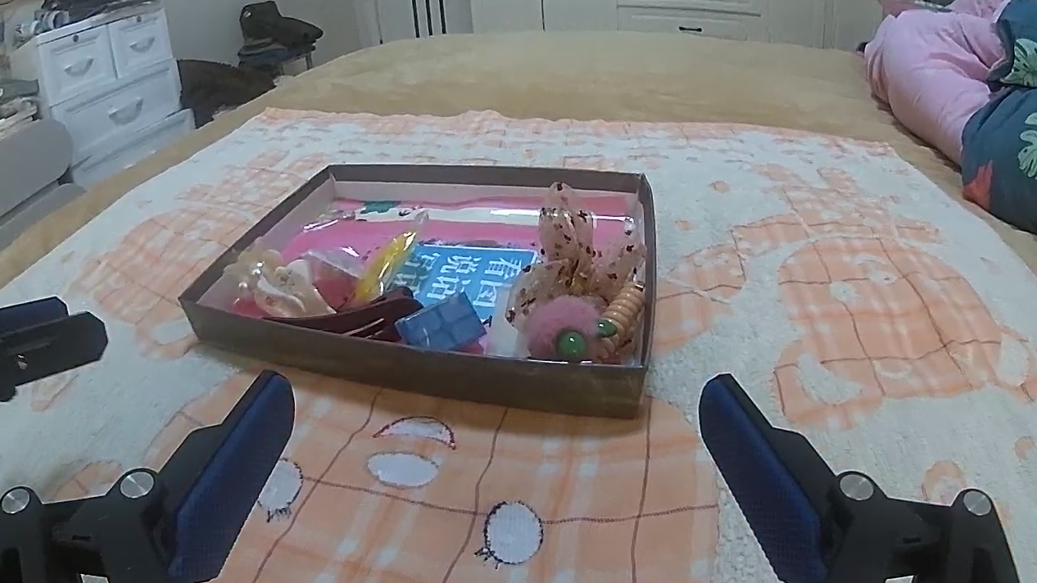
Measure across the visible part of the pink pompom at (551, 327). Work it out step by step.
Actual size: about 3.7 cm
Edge pixels: (523, 327), (596, 327)
Apparent size = 596 - 523 = 73 px
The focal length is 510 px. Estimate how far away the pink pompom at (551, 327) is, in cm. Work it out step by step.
Depth = focal length * actual size / apparent size = 510 * 3.7 / 73 = 25.8 cm
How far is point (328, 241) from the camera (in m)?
0.421
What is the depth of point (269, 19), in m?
2.161
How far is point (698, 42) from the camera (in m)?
1.363
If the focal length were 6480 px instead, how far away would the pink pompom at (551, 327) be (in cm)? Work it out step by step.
Depth = focal length * actual size / apparent size = 6480 * 3.7 / 73 = 328.4 cm
